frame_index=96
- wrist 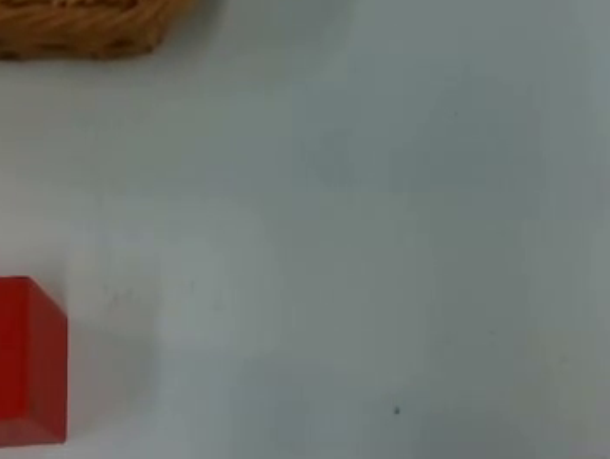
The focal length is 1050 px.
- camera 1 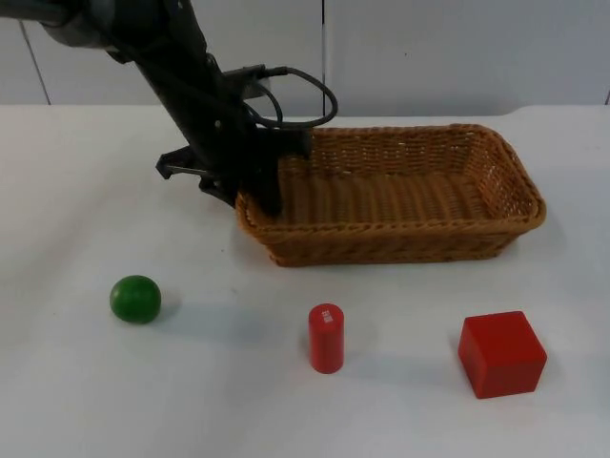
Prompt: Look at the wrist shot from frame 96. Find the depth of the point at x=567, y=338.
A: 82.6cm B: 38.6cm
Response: B

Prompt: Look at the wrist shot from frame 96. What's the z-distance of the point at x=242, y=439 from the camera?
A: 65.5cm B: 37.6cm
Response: B

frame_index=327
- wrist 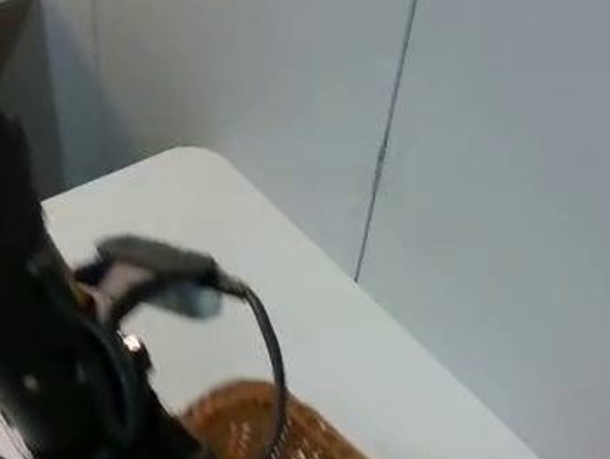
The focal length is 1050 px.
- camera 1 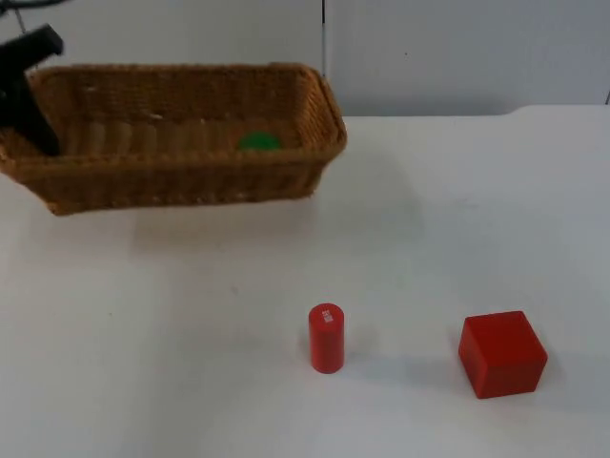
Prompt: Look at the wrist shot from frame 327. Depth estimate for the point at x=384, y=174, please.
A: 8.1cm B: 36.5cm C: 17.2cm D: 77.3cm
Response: D

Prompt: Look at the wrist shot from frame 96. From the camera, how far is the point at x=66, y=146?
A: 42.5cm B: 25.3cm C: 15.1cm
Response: A

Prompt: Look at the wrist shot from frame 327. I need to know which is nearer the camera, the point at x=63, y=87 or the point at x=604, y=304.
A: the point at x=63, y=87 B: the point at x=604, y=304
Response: B

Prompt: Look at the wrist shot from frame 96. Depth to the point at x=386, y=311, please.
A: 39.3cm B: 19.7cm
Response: A

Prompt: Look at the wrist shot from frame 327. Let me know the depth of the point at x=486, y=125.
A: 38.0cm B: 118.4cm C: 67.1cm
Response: C

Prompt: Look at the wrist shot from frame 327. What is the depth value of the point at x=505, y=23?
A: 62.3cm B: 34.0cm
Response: A

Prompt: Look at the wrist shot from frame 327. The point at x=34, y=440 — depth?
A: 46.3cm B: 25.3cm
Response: A

